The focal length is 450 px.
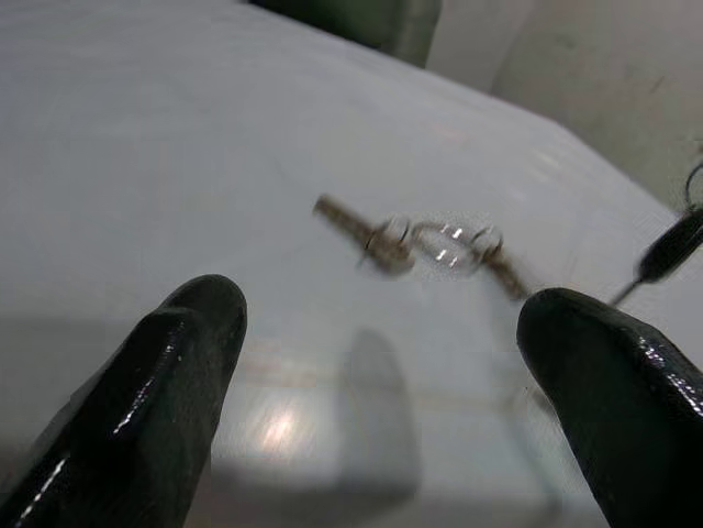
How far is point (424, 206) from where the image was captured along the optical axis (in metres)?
0.29

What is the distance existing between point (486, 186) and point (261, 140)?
19.9cm

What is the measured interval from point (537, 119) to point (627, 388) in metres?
0.85

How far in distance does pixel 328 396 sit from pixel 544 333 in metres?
0.07

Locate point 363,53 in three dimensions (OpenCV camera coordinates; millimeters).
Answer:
(9, -346, 730)

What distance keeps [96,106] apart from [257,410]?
20.5 centimetres

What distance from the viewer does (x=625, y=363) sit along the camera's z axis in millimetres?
69

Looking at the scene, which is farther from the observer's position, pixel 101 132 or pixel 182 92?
pixel 182 92

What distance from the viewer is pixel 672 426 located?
6.1cm

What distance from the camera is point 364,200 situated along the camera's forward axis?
26.2cm

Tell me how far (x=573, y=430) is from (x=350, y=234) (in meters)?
0.15

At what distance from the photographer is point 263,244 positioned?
19.0 centimetres

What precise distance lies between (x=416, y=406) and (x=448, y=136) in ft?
1.26

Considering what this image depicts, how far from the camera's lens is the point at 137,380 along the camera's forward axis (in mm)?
61

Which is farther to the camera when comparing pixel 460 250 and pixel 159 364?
pixel 460 250

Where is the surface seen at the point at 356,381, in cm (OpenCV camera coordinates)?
(0.0, 3.9, 14.7)

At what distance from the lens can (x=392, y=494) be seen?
4.84 inches

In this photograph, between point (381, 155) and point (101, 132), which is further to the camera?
point (381, 155)

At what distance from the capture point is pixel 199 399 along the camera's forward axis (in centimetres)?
7.4

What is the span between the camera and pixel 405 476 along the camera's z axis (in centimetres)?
12.5

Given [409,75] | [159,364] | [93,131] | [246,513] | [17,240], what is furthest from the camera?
[409,75]

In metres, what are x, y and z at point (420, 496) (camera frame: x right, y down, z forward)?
(0.017, 0.066, 0.124)

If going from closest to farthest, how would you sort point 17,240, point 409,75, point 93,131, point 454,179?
point 17,240 → point 93,131 → point 454,179 → point 409,75
